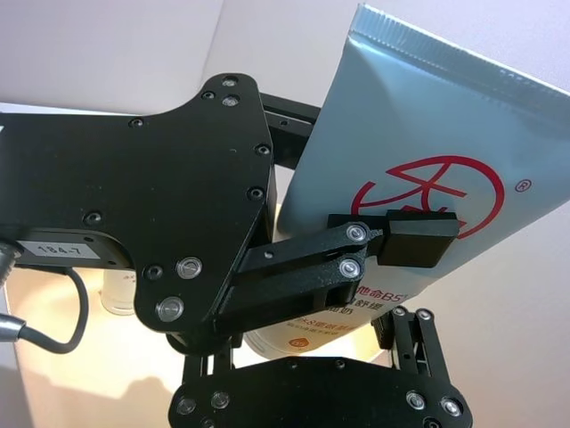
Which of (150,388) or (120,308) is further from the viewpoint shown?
(120,308)

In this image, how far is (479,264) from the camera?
337 mm

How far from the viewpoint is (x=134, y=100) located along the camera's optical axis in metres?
0.639

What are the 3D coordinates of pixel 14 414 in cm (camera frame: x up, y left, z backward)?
(-15.8, 21.5, -27.6)

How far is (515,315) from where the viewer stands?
12.53 inches

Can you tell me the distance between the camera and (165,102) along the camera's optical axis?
27.00 inches

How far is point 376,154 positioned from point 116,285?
0.325m

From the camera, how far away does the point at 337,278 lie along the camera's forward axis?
0.236 ft

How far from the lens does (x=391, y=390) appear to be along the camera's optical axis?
110mm

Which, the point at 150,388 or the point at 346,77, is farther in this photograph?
the point at 150,388

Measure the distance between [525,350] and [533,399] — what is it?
44 mm

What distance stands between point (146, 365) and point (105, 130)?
32.4 centimetres

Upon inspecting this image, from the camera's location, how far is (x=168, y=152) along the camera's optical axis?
8.4 cm

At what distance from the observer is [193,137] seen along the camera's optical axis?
87 mm

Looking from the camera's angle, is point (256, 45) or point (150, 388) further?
point (256, 45)

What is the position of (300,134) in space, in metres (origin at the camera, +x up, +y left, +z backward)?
(0.025, -0.004, -0.110)

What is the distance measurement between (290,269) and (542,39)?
33.3 centimetres

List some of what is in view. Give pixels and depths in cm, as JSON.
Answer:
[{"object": "cream bin", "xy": [89, 374], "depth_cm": 31.7}, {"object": "pale blue squeeze tube", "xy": [428, 115], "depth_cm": 7.5}]
